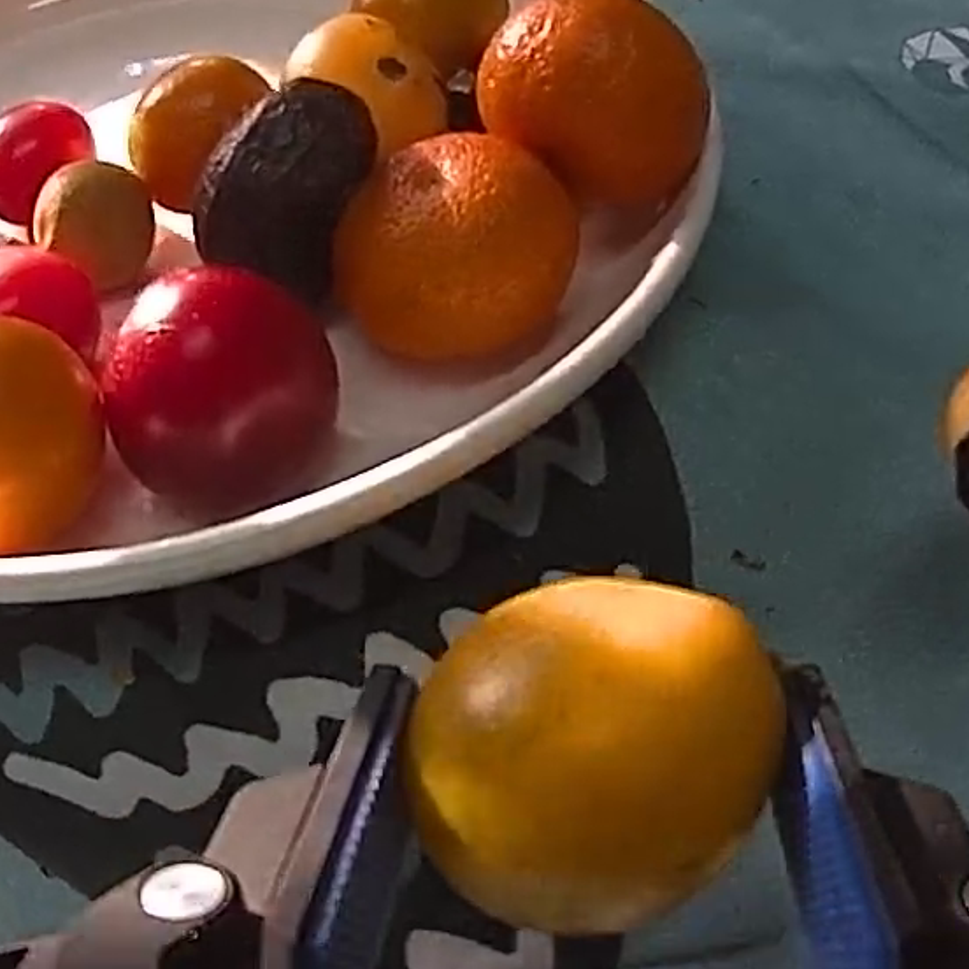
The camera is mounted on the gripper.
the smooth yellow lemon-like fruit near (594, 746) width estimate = 4cm
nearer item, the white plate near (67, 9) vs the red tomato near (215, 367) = The red tomato
